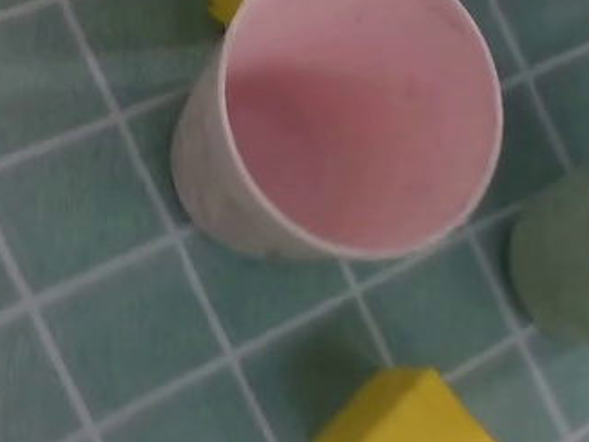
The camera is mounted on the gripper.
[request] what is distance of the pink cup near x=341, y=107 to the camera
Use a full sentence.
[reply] The distance from the camera to the pink cup near x=341, y=107 is 35.9 centimeters.
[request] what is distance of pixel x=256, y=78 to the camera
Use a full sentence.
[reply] The distance from the camera to pixel x=256, y=78 is 35.8 centimeters.
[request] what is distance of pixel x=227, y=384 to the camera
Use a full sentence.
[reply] The distance from the camera to pixel x=227, y=384 is 35.4 centimeters.
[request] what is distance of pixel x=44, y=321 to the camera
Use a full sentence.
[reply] The distance from the camera to pixel x=44, y=321 is 34.0 centimeters.
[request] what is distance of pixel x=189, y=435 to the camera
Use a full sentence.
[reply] The distance from the camera to pixel x=189, y=435 is 34.6 centimeters.
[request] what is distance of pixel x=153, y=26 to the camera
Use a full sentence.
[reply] The distance from the camera to pixel x=153, y=26 is 37.5 centimeters.
